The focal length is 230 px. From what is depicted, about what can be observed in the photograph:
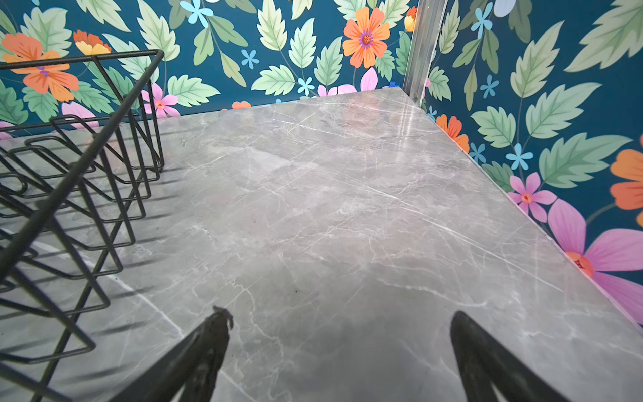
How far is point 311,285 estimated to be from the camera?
187 mm

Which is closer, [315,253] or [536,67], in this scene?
[315,253]

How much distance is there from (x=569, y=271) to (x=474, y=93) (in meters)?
0.258

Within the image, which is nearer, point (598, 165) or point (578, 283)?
point (578, 283)

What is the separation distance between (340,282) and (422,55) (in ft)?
1.363

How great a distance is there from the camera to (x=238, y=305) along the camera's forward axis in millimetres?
177

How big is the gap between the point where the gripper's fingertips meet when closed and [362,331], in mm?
85

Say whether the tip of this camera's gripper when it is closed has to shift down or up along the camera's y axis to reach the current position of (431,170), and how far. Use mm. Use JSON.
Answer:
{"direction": "up", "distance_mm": 78}

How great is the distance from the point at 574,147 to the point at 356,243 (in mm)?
249

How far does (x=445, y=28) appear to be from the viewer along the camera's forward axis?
0.378 m

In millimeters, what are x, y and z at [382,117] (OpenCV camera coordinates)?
(75, -115, 362)

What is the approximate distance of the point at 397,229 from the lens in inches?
8.77

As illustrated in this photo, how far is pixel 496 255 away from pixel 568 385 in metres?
0.088

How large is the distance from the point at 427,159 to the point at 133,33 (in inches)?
17.79

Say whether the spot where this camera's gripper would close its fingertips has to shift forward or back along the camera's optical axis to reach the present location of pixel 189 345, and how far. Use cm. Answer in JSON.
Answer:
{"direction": "back", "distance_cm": 2.3}

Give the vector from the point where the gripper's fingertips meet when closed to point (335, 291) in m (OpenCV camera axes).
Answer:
(0.001, 0.024, 0.089)

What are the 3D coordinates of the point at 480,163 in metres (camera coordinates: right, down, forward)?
(0.228, -0.044, 0.359)

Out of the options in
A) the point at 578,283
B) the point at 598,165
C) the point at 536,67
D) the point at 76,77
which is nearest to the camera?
the point at 578,283

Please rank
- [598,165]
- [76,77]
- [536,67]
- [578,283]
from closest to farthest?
[578,283] < [598,165] < [536,67] < [76,77]

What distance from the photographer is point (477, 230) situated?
0.221m

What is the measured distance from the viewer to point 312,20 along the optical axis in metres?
0.365

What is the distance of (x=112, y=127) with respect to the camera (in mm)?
136

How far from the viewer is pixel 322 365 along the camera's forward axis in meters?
0.152

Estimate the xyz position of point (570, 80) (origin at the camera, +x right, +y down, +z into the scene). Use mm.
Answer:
(239, -109, 230)

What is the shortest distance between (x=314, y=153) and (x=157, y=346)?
23.1 cm

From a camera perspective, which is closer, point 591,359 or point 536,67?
point 591,359

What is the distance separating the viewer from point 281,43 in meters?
0.376
